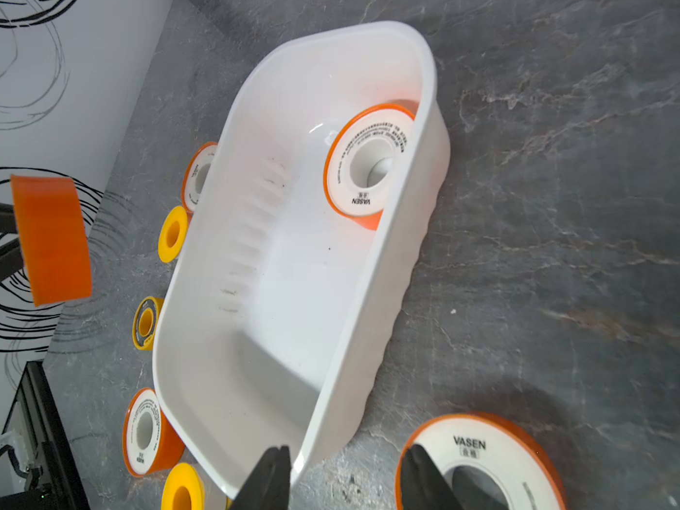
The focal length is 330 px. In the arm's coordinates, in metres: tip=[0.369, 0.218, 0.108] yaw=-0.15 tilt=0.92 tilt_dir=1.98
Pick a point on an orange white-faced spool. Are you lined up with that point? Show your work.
Orange white-faced spool: at (365, 156)
Where the gripper would land, going straight down: (438, 429)
Gap right in the picture ≈ -0.036 m
Gap up in the picture ≈ 0.151 m
Picture right, in the arm's axes = (cos(yaw), sin(yaw)) = (cos(-0.15), sin(-0.15)) = (0.989, -0.149)
Picture up, in the arm's axes = (-sin(yaw), cos(yaw)) = (0.149, 0.989)
Move = gap right × picture right + gap up × picture up = -0.036 × (0.989, -0.149) + 0.151 × (0.149, 0.989) = (-0.013, 0.155) m
New position = tip + move = (0.369, 0.218) + (-0.013, 0.155) = (0.356, 0.373) m
Length of the move = √((-0.013)² + 0.155²) = 0.156 m
Lined up (within 0.02 m)? 0.156 ≥ 0.02, so no
